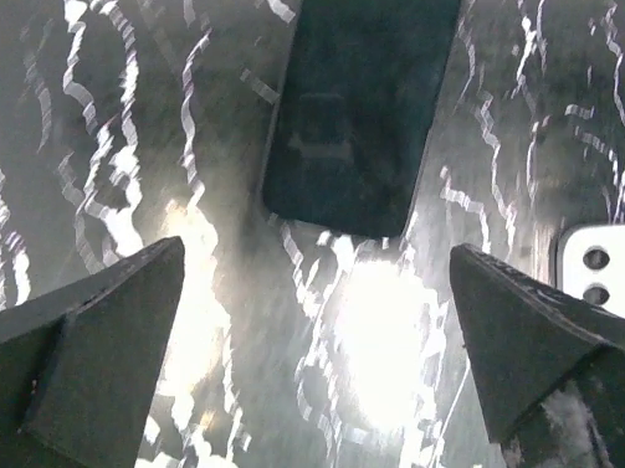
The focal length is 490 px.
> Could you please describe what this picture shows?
A dark, flat rectangular object with rounded corners lies on a shiny dark surface with white veins, with two dark gripper fingers in the lower corners and part of a white object with dark round spots at the right edge.
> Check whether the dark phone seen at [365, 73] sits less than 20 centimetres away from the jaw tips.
yes
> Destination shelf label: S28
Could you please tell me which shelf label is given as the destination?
S28
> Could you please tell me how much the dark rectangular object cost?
The photo can't show its price.
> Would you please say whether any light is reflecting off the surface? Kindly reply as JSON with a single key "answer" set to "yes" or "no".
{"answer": "yes"}
